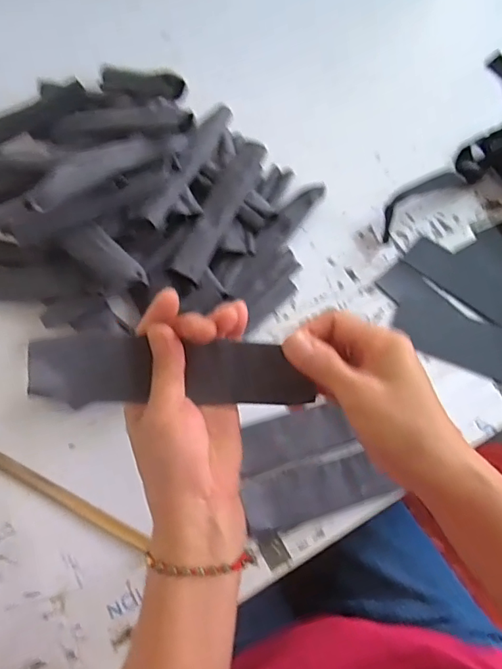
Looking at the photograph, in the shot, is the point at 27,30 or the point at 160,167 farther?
the point at 27,30

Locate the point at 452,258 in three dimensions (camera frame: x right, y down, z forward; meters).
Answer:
(0.236, -0.089, 0.597)

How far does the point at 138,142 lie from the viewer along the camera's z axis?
1.731ft

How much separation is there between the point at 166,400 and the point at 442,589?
35.3cm

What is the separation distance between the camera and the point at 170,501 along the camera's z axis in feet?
1.021

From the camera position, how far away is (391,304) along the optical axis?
1.874 ft

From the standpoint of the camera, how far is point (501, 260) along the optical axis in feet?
1.961

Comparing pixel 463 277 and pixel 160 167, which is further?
pixel 463 277

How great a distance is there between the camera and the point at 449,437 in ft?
1.007

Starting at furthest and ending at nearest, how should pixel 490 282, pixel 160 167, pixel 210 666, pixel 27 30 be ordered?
pixel 27 30, pixel 490 282, pixel 160 167, pixel 210 666

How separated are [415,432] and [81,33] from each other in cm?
91.4

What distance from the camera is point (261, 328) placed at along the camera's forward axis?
21.59 inches

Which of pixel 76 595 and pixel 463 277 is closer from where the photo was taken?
pixel 76 595

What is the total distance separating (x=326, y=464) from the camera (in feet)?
1.601

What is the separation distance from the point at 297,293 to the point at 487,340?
21.2cm

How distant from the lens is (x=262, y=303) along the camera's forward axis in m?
0.544

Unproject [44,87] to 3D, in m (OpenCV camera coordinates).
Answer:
(-0.253, -0.303, 0.623)

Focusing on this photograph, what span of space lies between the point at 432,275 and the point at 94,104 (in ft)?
1.489

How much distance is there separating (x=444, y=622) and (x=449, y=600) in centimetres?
2.3

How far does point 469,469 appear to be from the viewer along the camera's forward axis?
0.986 feet

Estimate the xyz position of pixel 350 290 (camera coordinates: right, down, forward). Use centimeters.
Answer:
(11.3, -5.0, 57.8)

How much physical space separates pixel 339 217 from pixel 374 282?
10.1cm

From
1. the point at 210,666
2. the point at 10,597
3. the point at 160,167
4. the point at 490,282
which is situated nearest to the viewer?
the point at 210,666
